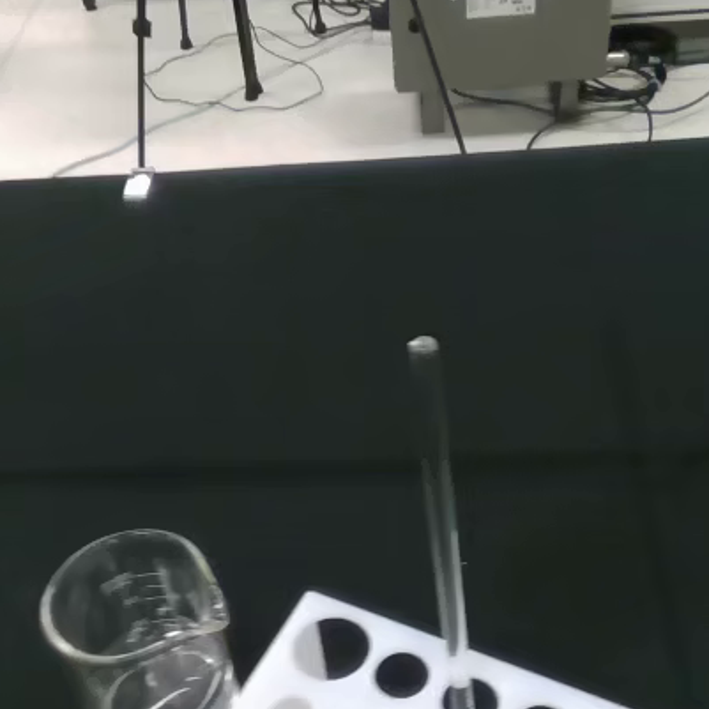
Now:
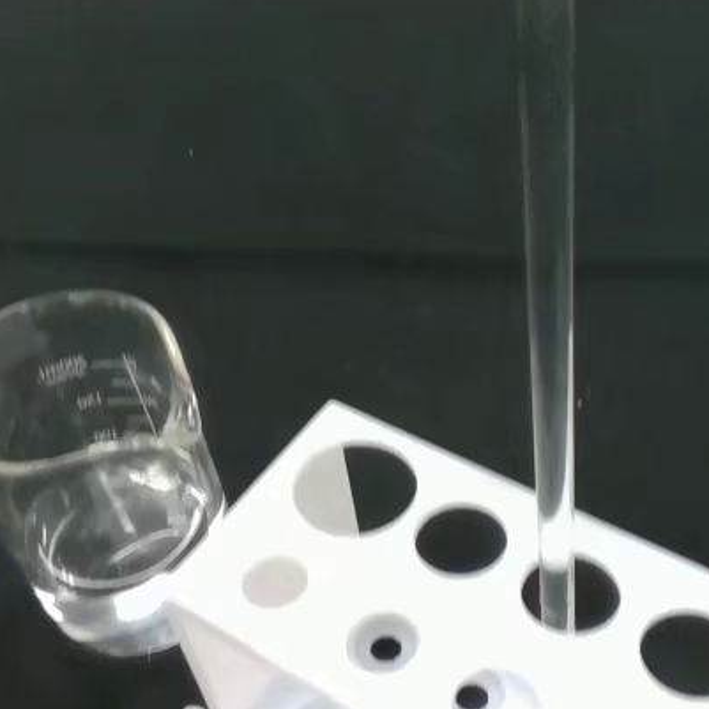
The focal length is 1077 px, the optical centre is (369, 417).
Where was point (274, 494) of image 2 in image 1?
[280, 657]
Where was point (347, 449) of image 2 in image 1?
[320, 622]
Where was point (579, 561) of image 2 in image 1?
[474, 680]
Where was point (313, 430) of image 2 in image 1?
[299, 612]
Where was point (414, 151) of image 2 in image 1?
[328, 378]
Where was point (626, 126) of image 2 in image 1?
[480, 351]
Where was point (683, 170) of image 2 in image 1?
[522, 384]
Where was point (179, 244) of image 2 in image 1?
[159, 465]
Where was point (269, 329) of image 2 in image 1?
[237, 527]
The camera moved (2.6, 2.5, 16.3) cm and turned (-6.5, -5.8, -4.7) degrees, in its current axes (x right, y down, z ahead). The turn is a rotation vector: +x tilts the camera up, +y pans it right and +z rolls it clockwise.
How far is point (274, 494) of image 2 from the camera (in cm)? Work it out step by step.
Same point in image 1: (280, 657)
Lens distortion: small
Without the rotation = (280, 657) rotated by (6.5, 5.8, 4.7) degrees = (376, 527)
Parallax in x = 376 - 274 = 102 px
Pixels from centre = 376 - 369 = 7 px
Depth = (focal length × move right - pixels from centre × move ahead) / parallax = (1077 × 2.6 - 7 × 16.3) / 102 = (2800.2 - 114.1) / 102 = 2686.1 / 102 = 26.3 cm
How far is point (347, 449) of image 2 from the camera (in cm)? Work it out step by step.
Same point in image 1: (320, 622)
Lens distortion: small
Without the rotation = (320, 622) rotated by (6.5, 5.8, 4.7) degrees = (418, 497)
Parallax in x = 418 - 347 = 71 px
Pixels from centre = 418 - 369 = 49 px
Depth = (focal length × move right - pixels from centre × move ahead) / parallax = (1077 × 2.6 - 49 × 16.3) / 71 = (2800.2 - 798.7) / 71 = 2001.5 / 71 = 28.2 cm
